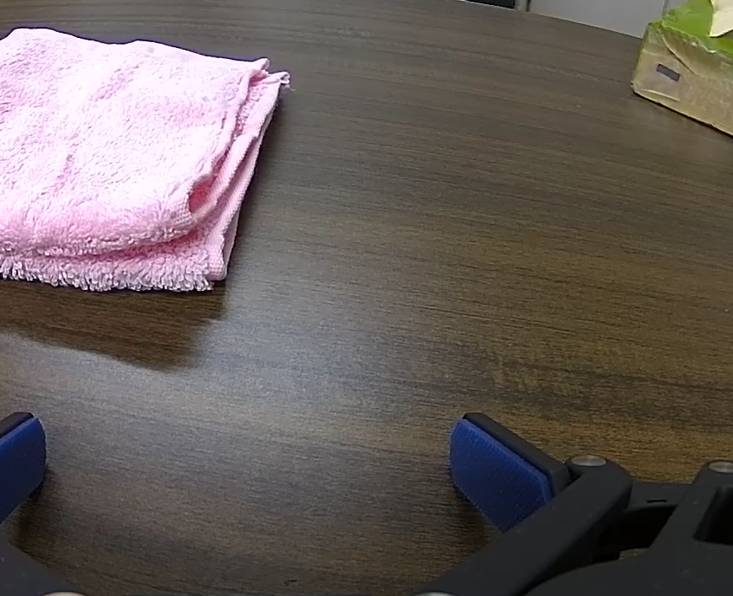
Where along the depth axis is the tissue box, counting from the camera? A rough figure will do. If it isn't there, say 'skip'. 36 centimetres
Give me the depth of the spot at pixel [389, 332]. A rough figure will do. 19 centimetres
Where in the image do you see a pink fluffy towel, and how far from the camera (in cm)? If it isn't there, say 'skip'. [70, 168], 20 centimetres
